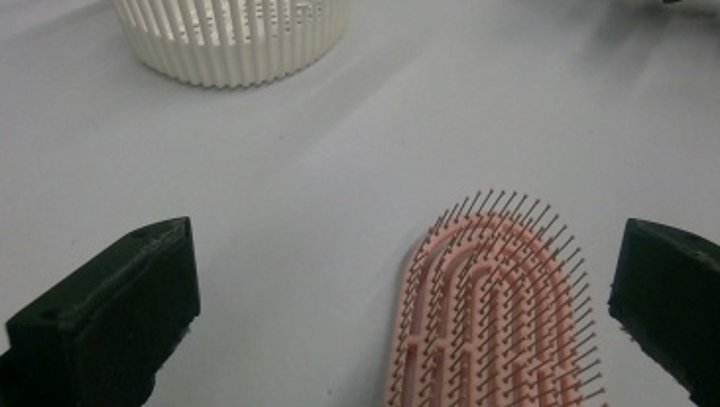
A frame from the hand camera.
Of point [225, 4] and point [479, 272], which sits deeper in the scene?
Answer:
Point [225, 4]
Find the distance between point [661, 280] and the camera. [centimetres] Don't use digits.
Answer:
Eight centimetres
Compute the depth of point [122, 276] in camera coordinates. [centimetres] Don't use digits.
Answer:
Seven centimetres
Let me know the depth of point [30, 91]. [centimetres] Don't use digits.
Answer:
Twenty-four centimetres
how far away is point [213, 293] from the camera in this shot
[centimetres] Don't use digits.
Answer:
Eighteen centimetres
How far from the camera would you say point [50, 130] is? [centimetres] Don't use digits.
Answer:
Twenty-two centimetres
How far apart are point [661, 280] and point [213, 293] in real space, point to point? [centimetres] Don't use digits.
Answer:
Fifteen centimetres
